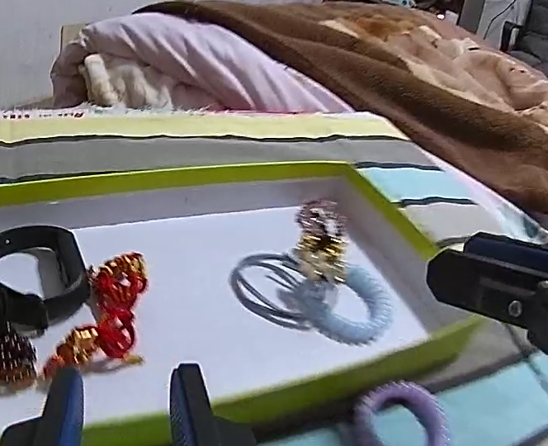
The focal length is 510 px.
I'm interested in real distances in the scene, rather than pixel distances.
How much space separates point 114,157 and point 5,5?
1.044m

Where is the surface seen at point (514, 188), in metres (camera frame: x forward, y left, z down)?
(0.610, -0.320, -0.046)

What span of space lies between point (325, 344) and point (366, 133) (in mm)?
284

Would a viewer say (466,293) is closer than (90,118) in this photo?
Yes

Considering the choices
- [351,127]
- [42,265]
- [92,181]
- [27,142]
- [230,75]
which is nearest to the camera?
[42,265]

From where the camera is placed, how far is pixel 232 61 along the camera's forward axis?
61.6 centimetres

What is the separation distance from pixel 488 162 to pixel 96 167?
0.549 metres

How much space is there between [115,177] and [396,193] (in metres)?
0.227

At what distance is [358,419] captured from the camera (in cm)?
21.5

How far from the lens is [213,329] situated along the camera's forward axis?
0.785ft

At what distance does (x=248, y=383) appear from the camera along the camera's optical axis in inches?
8.61

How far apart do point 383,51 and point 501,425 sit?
2.219 ft

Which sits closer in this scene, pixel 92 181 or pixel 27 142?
pixel 92 181

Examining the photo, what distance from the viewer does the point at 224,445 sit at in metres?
0.088

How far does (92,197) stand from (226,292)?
92 mm

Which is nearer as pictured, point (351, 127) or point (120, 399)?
point (120, 399)

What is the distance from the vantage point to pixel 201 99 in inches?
24.93

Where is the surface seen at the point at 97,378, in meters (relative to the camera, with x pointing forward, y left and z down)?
(0.197, 0.072, 0.066)

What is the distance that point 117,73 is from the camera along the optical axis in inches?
25.43

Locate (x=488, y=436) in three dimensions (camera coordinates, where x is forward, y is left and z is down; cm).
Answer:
(23.1, -11.8, 10.4)

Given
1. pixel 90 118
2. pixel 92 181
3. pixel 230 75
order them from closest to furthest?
1. pixel 92 181
2. pixel 90 118
3. pixel 230 75

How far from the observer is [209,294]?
0.258m

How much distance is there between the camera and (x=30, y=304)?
0.653 feet
